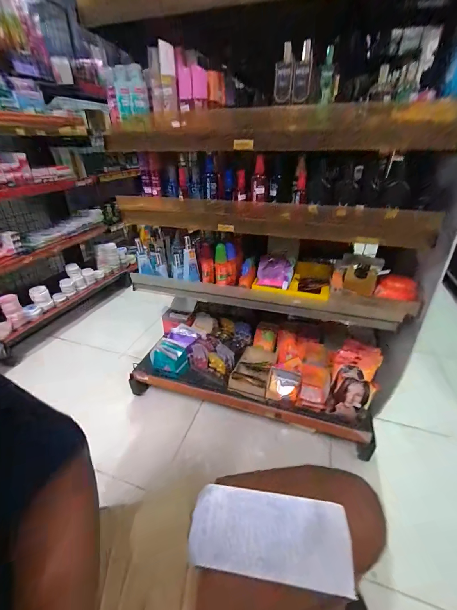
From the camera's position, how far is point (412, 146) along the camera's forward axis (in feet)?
1.861

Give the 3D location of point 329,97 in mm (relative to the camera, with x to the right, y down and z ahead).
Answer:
(227, -464, 601)

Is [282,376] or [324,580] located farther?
[282,376]

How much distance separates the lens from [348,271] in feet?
2.638

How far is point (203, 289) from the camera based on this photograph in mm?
909

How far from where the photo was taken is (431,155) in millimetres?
570

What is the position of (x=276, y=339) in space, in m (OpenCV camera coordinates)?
(0.203, 0.145, 1.126)

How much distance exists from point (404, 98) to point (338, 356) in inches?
27.26

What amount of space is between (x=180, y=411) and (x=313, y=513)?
0.899m

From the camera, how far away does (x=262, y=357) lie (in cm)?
110.0

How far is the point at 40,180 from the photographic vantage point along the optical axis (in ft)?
4.916

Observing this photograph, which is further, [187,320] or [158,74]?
[187,320]

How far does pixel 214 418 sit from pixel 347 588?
857 millimetres

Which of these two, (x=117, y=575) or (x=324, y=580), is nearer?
(x=324, y=580)

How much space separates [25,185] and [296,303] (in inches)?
63.56

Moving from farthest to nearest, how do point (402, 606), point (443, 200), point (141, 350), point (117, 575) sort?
1. point (141, 350)
2. point (402, 606)
3. point (443, 200)
4. point (117, 575)

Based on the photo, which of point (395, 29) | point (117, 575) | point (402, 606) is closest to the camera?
point (117, 575)

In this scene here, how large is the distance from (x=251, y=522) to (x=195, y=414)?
0.835m

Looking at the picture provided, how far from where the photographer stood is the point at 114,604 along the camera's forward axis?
0.290 m

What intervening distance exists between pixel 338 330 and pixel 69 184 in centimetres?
168.9

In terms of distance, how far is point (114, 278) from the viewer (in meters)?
1.911

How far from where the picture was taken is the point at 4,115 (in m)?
1.317

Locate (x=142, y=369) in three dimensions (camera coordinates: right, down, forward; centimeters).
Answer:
(-34.6, 26.0, 107.7)
